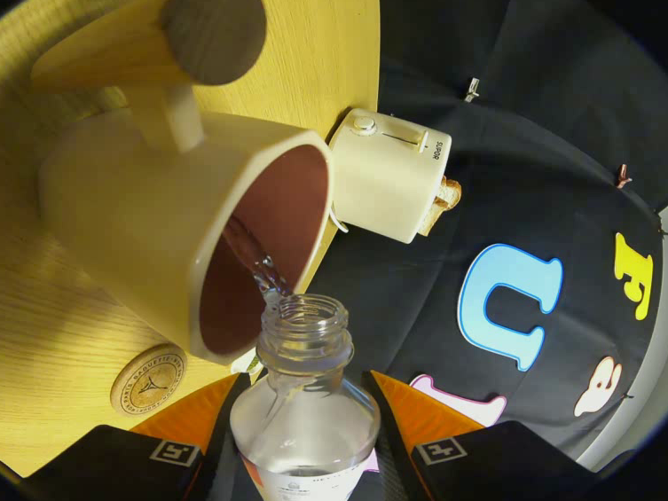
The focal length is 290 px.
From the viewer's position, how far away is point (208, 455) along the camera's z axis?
0.063 meters

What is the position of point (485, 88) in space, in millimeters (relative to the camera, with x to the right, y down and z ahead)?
(505, -600, 703)

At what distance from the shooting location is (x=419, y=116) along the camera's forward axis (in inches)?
33.37

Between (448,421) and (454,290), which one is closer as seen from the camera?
(448,421)

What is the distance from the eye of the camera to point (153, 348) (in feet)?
0.579

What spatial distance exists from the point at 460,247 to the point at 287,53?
23.07 inches

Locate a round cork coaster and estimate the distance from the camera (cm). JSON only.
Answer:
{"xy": [148, 379], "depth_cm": 17.1}

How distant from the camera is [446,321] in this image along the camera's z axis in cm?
58.3

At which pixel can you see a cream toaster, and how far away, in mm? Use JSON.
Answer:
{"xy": [390, 174], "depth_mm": 344}

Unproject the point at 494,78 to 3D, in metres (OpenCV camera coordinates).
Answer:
(0.523, -0.621, 0.652)

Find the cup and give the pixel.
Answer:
[179,225]

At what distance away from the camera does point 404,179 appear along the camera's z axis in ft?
1.120

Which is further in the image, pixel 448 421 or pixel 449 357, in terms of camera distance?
pixel 449 357

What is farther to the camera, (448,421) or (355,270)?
(355,270)

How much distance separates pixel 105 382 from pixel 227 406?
12.1 cm

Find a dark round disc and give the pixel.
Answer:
[215, 28]

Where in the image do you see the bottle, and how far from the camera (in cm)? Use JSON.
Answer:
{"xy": [303, 429], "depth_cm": 8.4}

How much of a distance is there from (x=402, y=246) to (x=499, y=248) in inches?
9.96

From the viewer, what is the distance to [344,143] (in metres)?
0.349

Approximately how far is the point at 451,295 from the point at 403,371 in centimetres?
21.5

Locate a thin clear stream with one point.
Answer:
[259, 261]

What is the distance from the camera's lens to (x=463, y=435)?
0.225 ft

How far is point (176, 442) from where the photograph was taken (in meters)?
0.062
